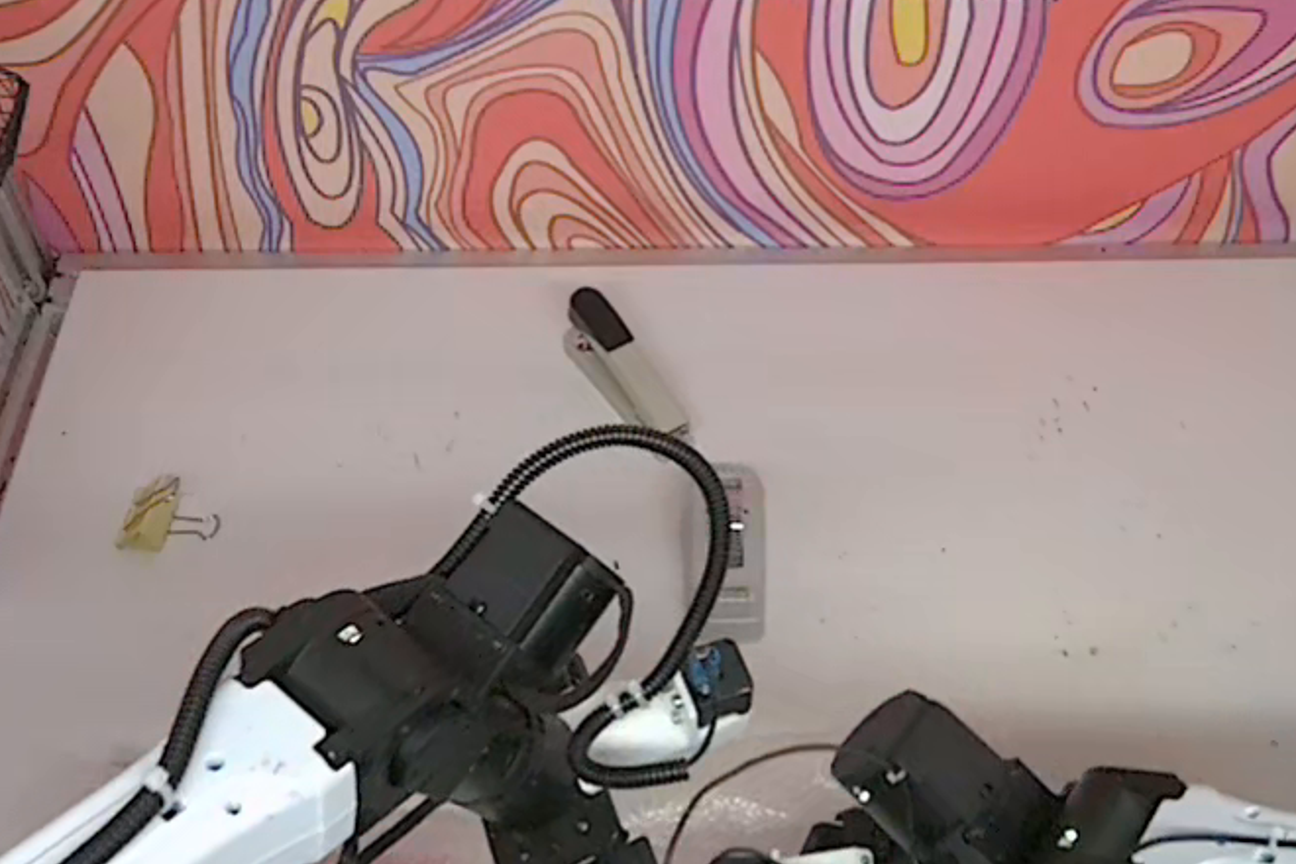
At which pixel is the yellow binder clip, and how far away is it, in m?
(148, 525), 1.035 m
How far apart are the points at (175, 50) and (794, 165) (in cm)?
49.9
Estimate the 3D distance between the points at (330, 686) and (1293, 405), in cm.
86.6
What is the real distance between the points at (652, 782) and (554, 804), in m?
0.061
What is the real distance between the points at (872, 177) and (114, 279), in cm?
66.1
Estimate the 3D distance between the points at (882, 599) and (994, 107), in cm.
41.9
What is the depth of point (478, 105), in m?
1.149
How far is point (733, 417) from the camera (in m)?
1.114
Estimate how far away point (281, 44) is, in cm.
110.8
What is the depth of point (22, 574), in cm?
108.1
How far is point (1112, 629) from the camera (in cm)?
100.0
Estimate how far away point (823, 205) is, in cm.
123.6
